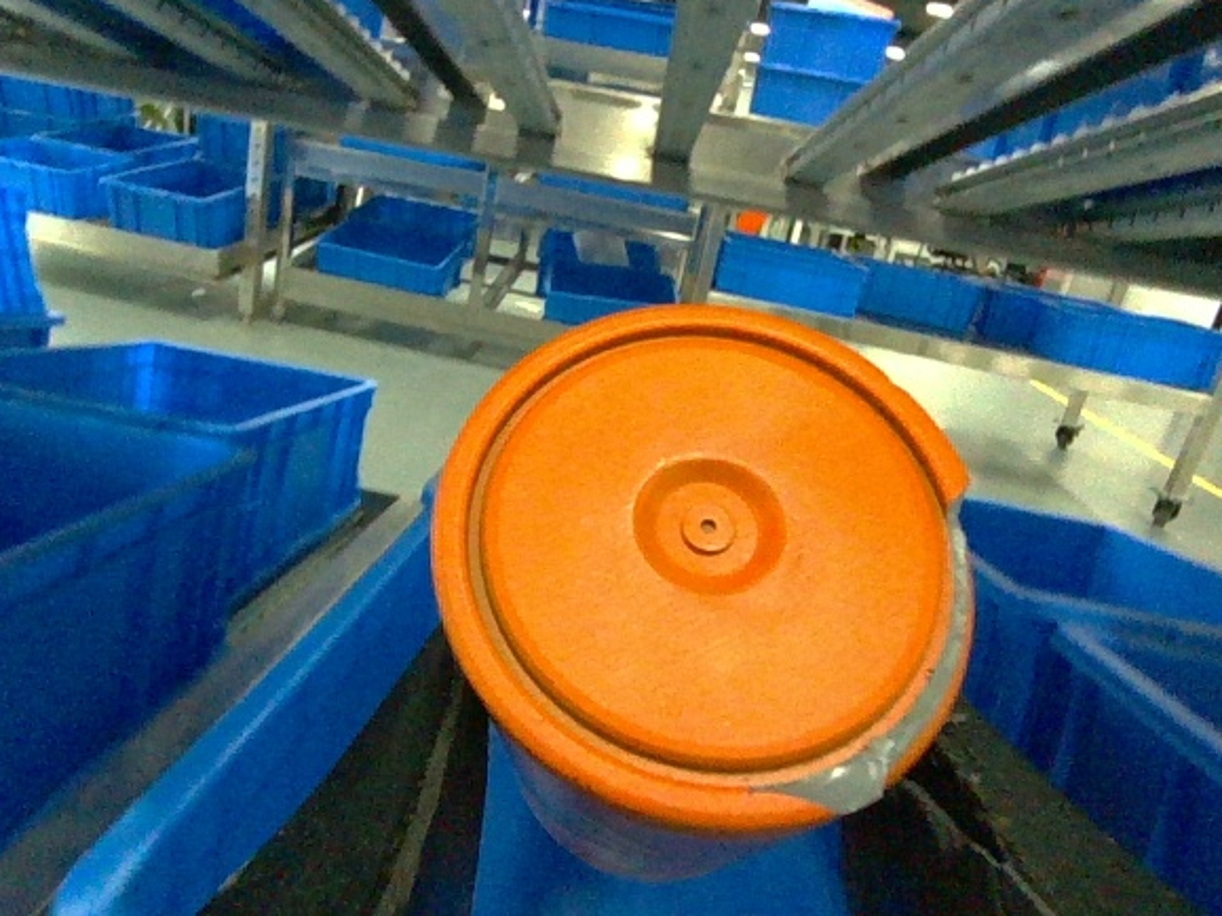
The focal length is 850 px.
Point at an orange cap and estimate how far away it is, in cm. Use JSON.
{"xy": [695, 566], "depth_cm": 6.6}
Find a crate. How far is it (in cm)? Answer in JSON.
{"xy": [51, 568], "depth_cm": 42.4}
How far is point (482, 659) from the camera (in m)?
0.065
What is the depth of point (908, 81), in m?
0.510
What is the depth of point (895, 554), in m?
0.066
